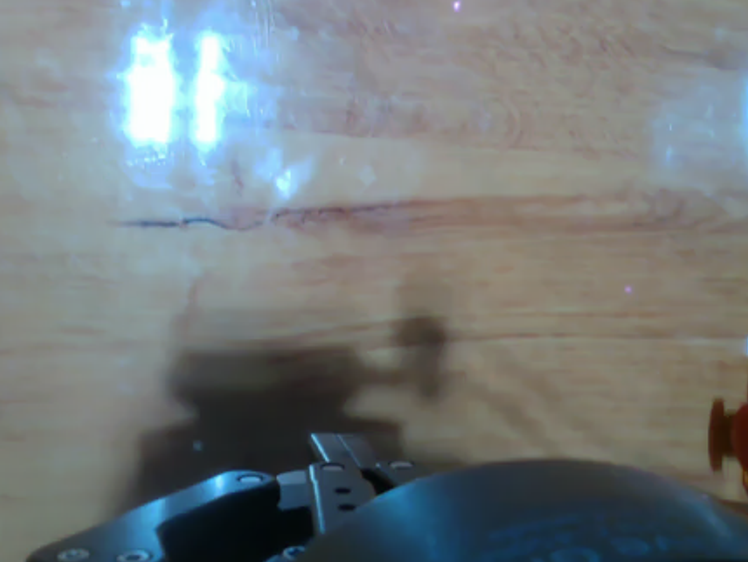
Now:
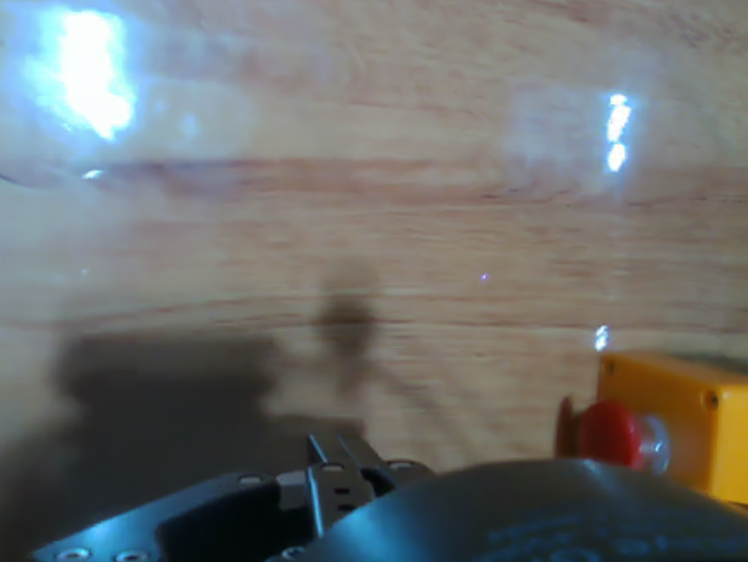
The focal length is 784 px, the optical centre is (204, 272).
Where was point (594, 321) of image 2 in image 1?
[741, 331]
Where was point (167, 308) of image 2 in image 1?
[352, 328]
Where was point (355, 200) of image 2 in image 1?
[515, 232]
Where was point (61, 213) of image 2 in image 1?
[263, 251]
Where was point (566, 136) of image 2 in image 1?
[709, 168]
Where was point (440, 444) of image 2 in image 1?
[600, 446]
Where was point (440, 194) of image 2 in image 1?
[593, 223]
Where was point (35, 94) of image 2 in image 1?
[241, 156]
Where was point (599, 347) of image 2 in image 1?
[746, 354]
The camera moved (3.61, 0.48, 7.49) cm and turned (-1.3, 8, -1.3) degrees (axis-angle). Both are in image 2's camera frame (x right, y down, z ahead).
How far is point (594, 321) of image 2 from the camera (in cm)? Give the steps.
Same point in image 1: (741, 331)
Lens distortion: small
Without the rotation = (741, 331) rotated by (1.3, -8, 1.3) degrees = (592, 319)
Disparity in x = 592 - 594 = -2 px, too small to triangulate
Estimated depth ≈ 39.1 cm
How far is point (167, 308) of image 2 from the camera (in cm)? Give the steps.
Same point in image 1: (352, 328)
Lens distortion: small
Without the rotation = (352, 328) rotated by (1.3, -8, 1.3) degrees = (240, 311)
Disparity in x = 240 - 167 = 73 px
Pixels from centre = 240 - 204 = 36 px
Depth = (focal length * move right - pixels from centre * move ahead) / disparity = (784 * 3.61 - 36 * 7.49) / 73 = (2830.24 - 269.64) / 73 = 2560.6 / 73 = 35.1 cm
